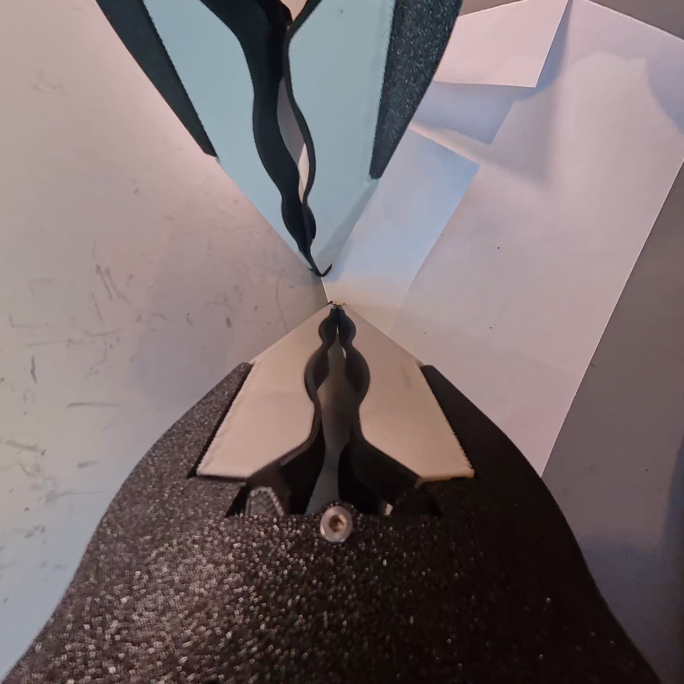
**Question:** Which is at a greater distance from the camera, point (419, 438) or point (554, 189)?
A: point (554, 189) B: point (419, 438)
**Answer:** A

**Question:** What's the z-distance of the white paper sheet at (518, 296) from the camera?
A: 3.7 inches B: 6.0 inches C: 15.8 inches D: 9.8 inches
**Answer:** B

**Question:** How far does the camera sit from point (129, 193)?
A: 3.6 inches B: 6.5 inches
**Answer:** B

**Question:** What depth does the camera see point (213, 255) at?
A: 3.1 inches B: 26.3 inches C: 12.8 inches D: 6.3 inches
**Answer:** D

**Question:** If I drew a straight line from the white paper sheet at (518, 296) to point (419, 438), how long would it be?
A: 4.7 inches B: 3.2 inches
**Answer:** A

